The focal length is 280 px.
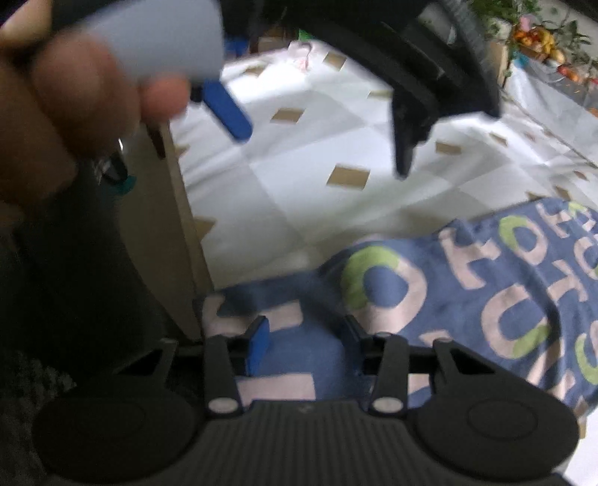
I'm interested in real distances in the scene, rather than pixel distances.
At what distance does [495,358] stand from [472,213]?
0.149m

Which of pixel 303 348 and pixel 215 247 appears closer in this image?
pixel 303 348

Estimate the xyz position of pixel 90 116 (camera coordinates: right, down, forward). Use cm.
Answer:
(-4.0, -2.7, 3.5)

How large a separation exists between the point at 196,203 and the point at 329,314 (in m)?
0.194

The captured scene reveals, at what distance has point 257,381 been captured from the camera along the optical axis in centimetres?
14.9

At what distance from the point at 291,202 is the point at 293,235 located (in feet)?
0.167

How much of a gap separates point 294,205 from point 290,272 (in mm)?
93

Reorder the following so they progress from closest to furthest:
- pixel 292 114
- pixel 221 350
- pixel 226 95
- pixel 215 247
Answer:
pixel 221 350, pixel 226 95, pixel 215 247, pixel 292 114

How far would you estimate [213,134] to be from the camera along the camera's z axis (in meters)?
0.367

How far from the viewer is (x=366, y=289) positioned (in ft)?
0.603

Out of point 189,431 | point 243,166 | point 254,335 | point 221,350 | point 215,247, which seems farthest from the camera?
point 243,166

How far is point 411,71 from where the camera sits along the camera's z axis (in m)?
0.070

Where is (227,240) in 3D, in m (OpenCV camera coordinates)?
(-0.070, -0.015, 0.243)

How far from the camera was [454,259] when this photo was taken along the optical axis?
198 millimetres

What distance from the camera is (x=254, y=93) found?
42.9 cm

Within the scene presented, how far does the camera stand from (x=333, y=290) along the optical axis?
18.5 cm

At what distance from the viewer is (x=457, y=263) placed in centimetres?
19.6

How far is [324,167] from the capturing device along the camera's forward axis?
317mm

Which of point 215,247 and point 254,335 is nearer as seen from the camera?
point 254,335

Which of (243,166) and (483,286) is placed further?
(243,166)

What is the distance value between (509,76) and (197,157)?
1654 mm

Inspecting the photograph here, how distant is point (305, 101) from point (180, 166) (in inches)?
9.21

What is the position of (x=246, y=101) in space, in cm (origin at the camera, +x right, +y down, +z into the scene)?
(-10.1, -27.0, 42.0)
